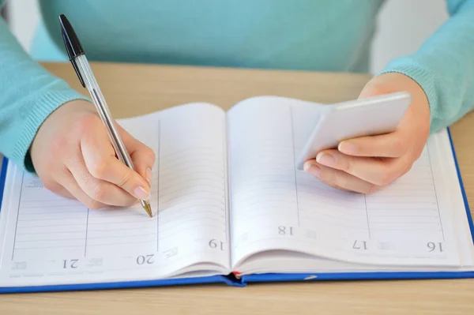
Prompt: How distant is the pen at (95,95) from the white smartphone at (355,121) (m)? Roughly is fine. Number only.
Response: 0.17

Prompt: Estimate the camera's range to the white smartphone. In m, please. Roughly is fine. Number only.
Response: 0.53

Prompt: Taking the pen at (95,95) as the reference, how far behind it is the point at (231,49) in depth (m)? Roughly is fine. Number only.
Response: 0.19

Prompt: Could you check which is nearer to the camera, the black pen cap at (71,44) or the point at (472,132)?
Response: black pen cap at (71,44)

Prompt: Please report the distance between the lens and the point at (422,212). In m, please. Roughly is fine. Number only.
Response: 0.58

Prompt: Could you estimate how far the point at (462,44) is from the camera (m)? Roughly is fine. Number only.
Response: 0.65

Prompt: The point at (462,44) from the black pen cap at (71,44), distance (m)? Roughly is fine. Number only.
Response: 0.30

